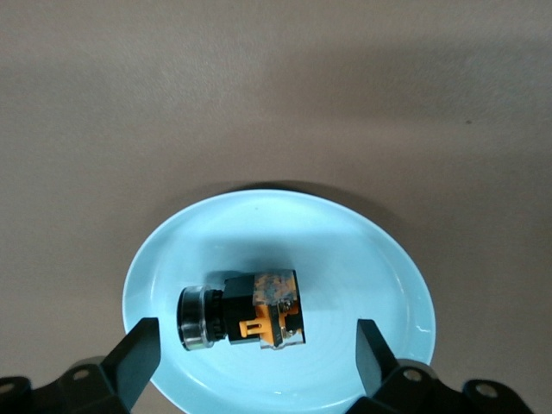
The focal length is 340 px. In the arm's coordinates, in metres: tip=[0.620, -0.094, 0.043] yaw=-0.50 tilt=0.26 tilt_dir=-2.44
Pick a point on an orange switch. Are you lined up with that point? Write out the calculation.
Orange switch: pixel (250, 313)
Going straight down, the gripper lands at: (260, 326)
Offset right in the picture ≈ -0.005 m
Offset up in the picture ≈ 0.007 m
Picture right, in the arm's axes = (cos(yaw), sin(yaw)) = (cos(-0.50), sin(-0.50)) = (0.878, -0.479)
Picture up, in the arm's axes = (-sin(yaw), cos(yaw)) = (0.479, 0.878)
Move = offset right × picture right + offset up × picture up = -0.005 × (0.878, -0.479) + 0.007 × (0.479, 0.878) = (-0.001, 0.009) m
New position = tip + move = (0.620, -0.094) + (-0.001, 0.009) = (0.619, -0.085) m
Length of the move = √((-0.001)² + 0.009²) = 0.009 m
Lined up (within 0.02 m)? 0.009 < 0.02, so yes
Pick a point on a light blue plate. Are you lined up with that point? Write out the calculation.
Light blue plate: pixel (345, 250)
Going straight down, the gripper lands at: (260, 326)
Offset right in the picture ≈ 0.045 m
Offset up in the picture ≈ 0.030 m
Picture right, in the arm's axes = (cos(yaw), sin(yaw)) = (cos(-0.50), sin(-0.50)) = (0.878, -0.479)
Picture up, in the arm's axes = (-sin(yaw), cos(yaw)) = (0.479, 0.878)
Move = offset right × picture right + offset up × picture up = 0.045 × (0.878, -0.479) + 0.030 × (0.479, 0.878) = (0.054, 0.005) m
New position = tip + move = (0.620, -0.094) + (0.054, 0.005) = (0.674, -0.089) m
Length of the move = √(0.054² + 0.005²) = 0.054 m
Lined up (within 0.02 m)? 0.054 ≥ 0.02, so no
